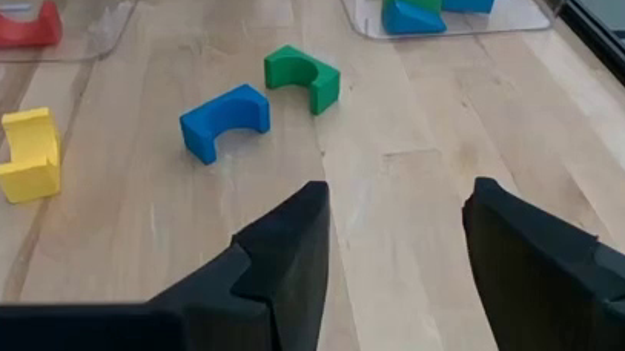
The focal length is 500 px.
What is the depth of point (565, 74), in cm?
48.3
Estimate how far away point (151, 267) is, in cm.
30.1
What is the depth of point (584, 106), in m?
0.448
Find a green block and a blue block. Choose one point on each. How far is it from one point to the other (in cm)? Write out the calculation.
Green block: at (294, 68), depth ~ 42.9 cm
Blue block: at (235, 111), depth ~ 38.1 cm
Offset in the image plane ~ 5.4 cm
Depth offset = 42.9 - 38.1 = 4.8 cm
Total distance = sqrt(offset in the image plane**2 + depth offset**2) = sqrt(5.4**2 + 4.8**2) = 7.2 cm
